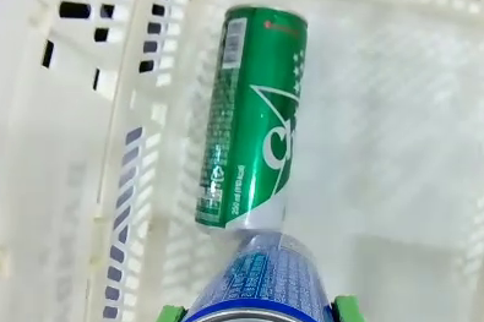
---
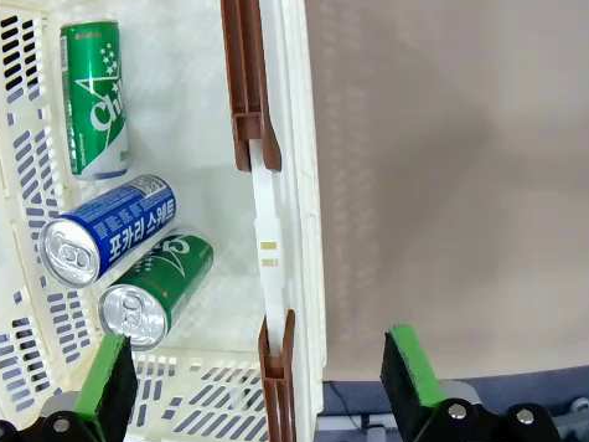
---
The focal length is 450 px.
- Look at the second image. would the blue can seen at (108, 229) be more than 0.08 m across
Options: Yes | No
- No
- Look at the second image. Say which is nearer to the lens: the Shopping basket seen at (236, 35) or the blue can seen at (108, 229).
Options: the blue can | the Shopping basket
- the Shopping basket
